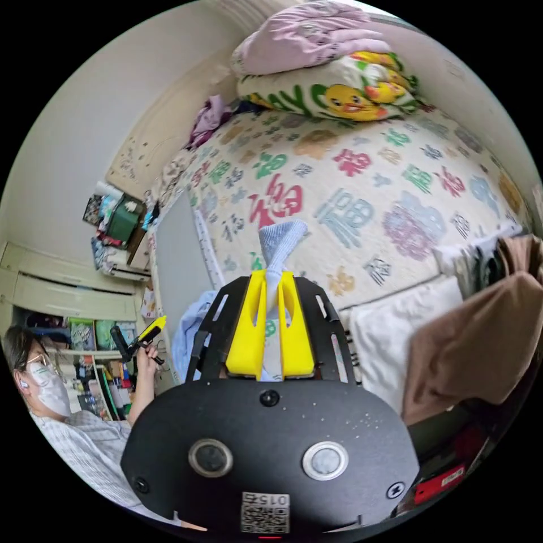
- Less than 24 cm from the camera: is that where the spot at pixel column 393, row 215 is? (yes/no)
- No.
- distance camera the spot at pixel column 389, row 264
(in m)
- About 0.380 m.
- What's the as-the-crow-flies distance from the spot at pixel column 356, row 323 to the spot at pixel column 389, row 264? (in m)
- ~0.197 m
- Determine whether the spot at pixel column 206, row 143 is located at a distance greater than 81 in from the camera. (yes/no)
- No.
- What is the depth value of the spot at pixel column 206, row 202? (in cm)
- About 85.0 cm from the camera.
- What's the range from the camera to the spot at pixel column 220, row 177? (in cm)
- Somewhere near 84.0 cm.
